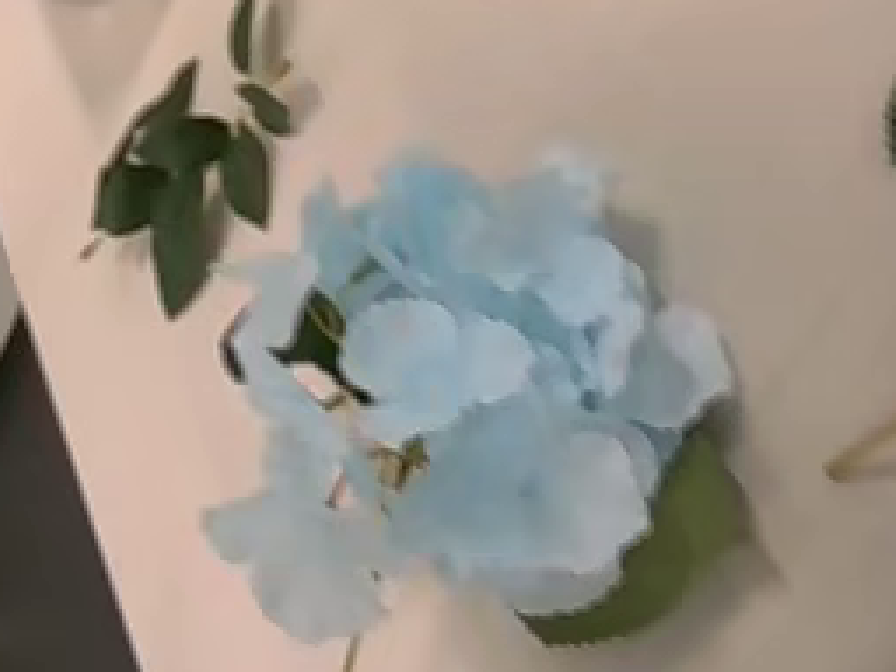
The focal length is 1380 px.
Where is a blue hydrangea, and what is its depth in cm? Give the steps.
Pixel: (516, 397)
Edges: (250, 397), (726, 397)
Span in the image = 726 - 250 = 476 px
Physical span ≈ 13.2 cm
Depth = focal length × physical span / span in the image = 1380 × 13.2 / 476 = 38.3 cm
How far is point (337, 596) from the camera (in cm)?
38.1
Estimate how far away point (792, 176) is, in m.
0.363
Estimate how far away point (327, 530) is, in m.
0.375
